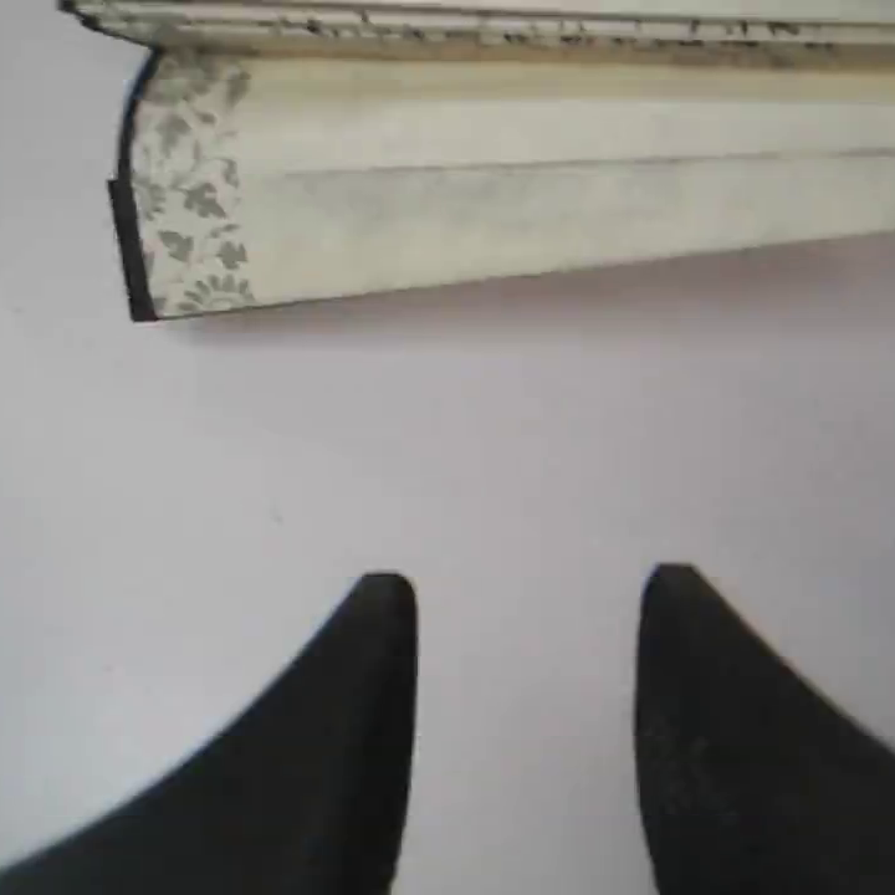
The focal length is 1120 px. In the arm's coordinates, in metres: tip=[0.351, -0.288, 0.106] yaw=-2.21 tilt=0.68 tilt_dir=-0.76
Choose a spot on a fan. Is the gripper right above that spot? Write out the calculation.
Fan: pixel (597, 188)
Spot straight below the gripper: (449, 709)
Error right in the picture ≈ 0.022 m
Error up in the picture ≈ 0.090 m
Picture right, in the arm's axes = (cos(yaw), sin(yaw)) = (cos(-2.21), sin(-2.21)) = (-0.597, -0.803)
Picture up, in the arm's axes = (-sin(yaw), cos(yaw)) = (0.803, -0.597)
Move = error right × picture right + error up × picture up = 0.022 × (-0.597, -0.803) + 0.090 × (0.803, -0.597) = (0.059, -0.071) m
Goal = tip + move = (0.351, -0.288) + (0.059, -0.071) = (0.410, -0.359) m
Distance to move = √(0.059² + (-0.071)²) = 0.092 m
Lined up (within 0.02 m)? 0.092 ≥ 0.02, so no
